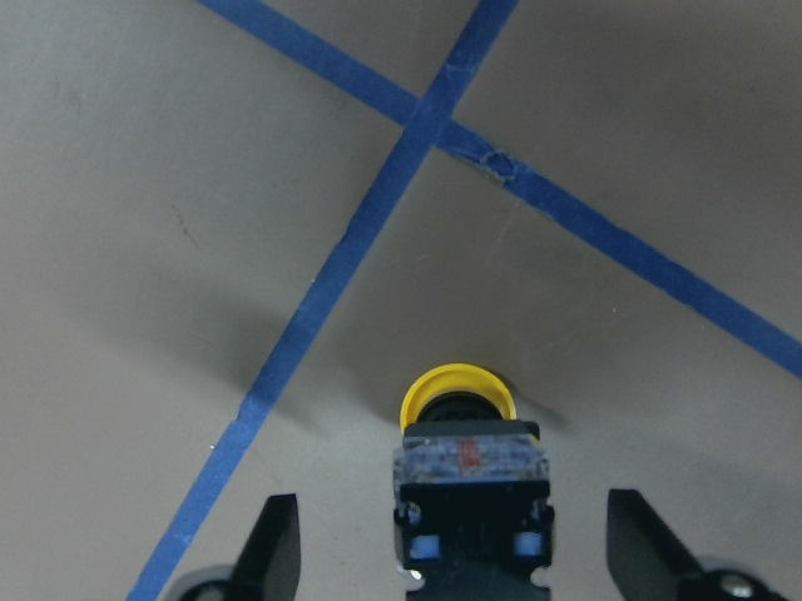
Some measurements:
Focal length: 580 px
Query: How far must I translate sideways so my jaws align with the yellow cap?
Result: right: 0.3 centimeters
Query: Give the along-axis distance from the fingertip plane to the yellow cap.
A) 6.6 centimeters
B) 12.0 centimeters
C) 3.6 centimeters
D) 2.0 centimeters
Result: C
